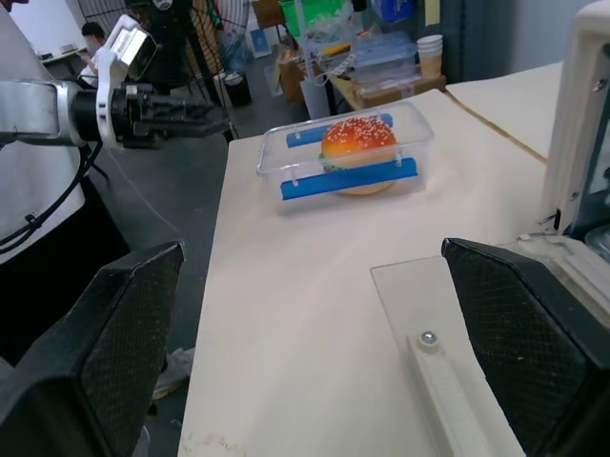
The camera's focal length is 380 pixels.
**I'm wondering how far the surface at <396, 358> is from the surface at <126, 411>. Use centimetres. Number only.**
22.2

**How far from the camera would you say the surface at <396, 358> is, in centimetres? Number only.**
25.6

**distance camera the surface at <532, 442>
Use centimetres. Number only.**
6.6

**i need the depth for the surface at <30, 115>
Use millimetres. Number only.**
321

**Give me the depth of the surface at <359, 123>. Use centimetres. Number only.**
40.9

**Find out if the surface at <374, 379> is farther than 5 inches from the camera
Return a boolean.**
True

